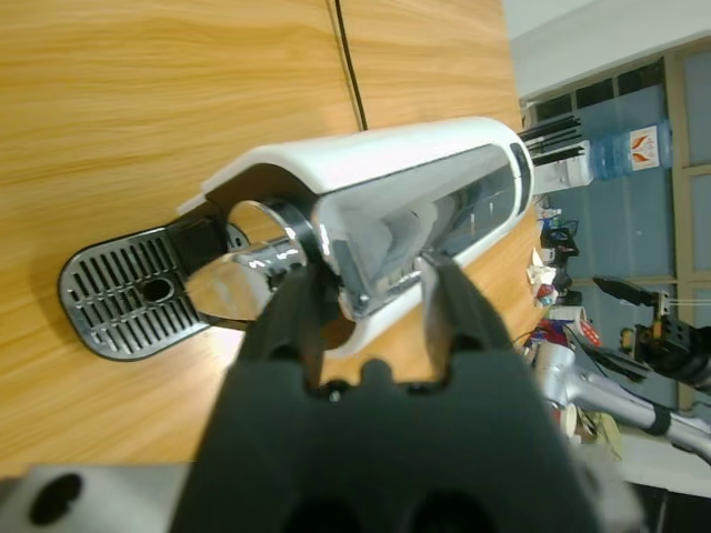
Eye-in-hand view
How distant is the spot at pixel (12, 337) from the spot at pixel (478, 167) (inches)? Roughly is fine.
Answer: 12 inches
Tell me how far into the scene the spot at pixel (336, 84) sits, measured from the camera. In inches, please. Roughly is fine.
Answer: 16 inches
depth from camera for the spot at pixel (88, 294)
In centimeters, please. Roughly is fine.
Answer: 21 centimeters
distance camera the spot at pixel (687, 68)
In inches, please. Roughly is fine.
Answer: 66 inches
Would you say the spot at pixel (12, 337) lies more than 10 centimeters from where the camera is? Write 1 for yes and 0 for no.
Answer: 1
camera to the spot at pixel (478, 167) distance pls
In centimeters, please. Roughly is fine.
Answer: 19 centimeters
